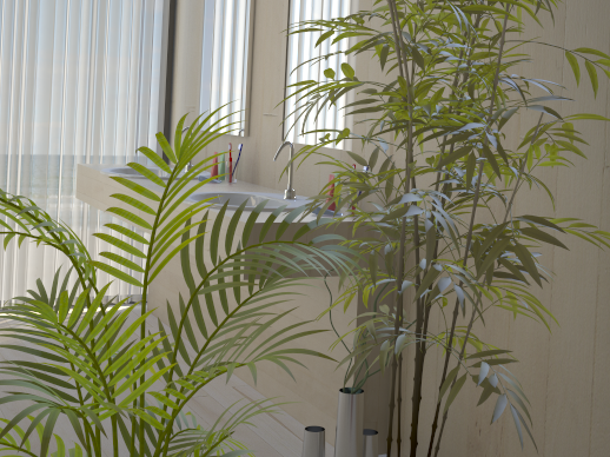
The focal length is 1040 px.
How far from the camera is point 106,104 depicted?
555cm

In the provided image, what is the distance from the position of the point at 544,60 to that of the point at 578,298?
63 cm

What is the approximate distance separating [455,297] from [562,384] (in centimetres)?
54

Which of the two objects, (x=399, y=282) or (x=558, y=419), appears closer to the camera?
(x=399, y=282)

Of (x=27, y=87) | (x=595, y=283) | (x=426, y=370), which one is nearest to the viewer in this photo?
(x=595, y=283)

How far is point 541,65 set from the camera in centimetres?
272

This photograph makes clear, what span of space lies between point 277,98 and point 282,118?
4.0 inches

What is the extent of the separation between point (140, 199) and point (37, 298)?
215cm

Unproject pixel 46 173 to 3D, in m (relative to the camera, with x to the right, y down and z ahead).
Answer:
(-1.31, -0.28, 5.41)

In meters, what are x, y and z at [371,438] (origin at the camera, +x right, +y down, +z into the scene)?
(0.21, 0.64, 3.31)

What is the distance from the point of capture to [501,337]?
293 centimetres

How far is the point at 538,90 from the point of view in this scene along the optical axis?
2735 mm

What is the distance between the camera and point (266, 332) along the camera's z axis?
163 inches

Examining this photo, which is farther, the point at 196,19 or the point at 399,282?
the point at 196,19

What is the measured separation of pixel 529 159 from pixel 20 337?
1.06 m

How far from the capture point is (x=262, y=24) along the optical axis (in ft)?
14.9

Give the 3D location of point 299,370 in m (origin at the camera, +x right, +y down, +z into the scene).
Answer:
(-0.02, 0.51, 3.86)

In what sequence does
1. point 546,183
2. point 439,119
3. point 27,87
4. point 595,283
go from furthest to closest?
point 27,87 → point 546,183 → point 595,283 → point 439,119

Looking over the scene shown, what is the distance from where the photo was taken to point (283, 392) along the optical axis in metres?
4.00

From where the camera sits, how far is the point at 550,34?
268 cm

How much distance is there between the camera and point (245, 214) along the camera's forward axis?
3.45 meters

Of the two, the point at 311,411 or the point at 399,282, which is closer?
the point at 399,282

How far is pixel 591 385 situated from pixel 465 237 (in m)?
0.58
